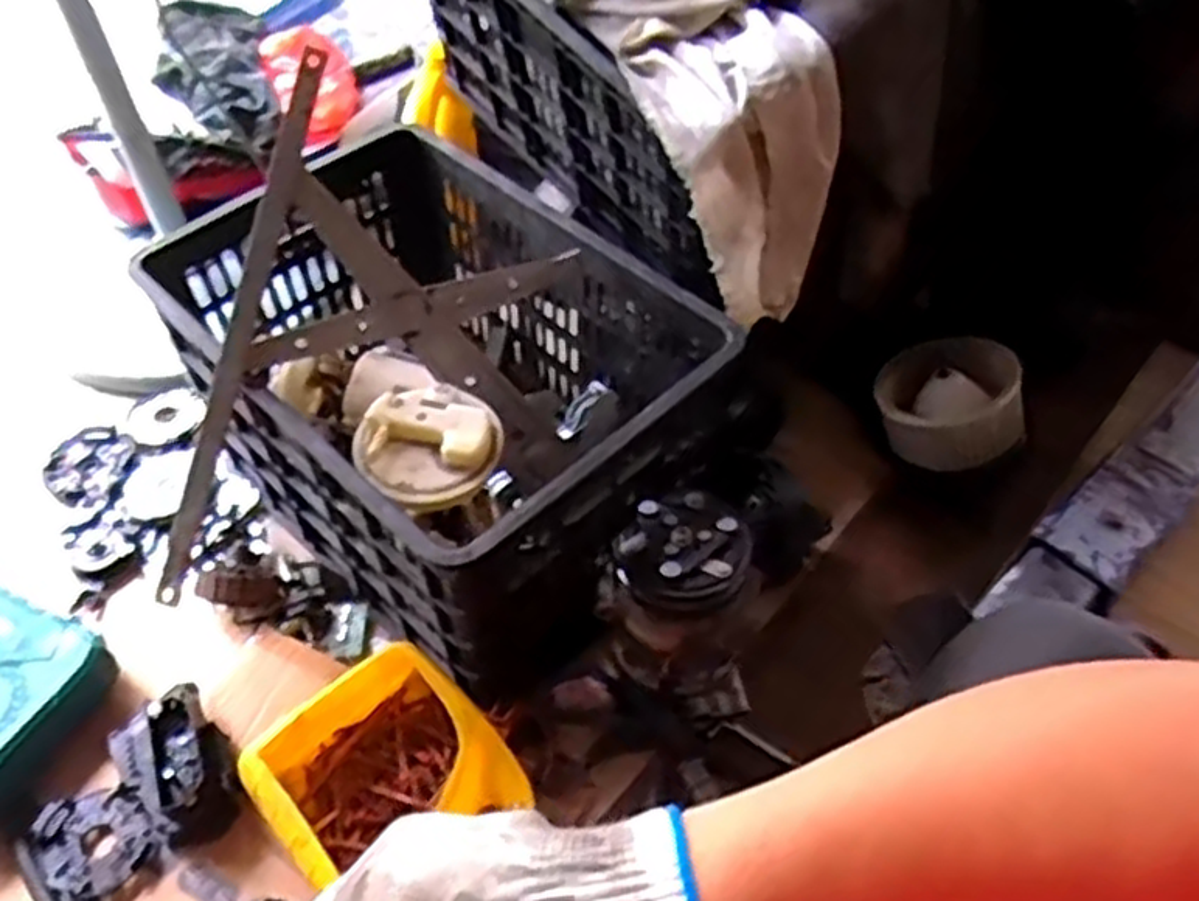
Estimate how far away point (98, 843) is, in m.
0.836
